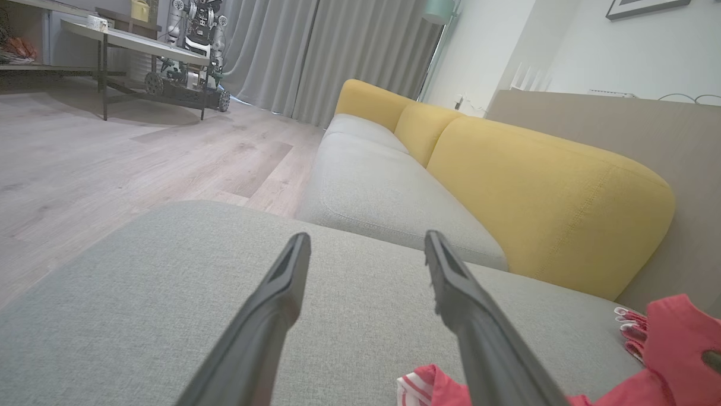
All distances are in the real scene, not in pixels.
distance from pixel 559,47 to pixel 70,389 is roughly 2.4 m
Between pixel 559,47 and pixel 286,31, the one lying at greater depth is pixel 286,31.
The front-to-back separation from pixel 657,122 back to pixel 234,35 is 2.5 m.
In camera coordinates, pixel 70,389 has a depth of 0.2 m.
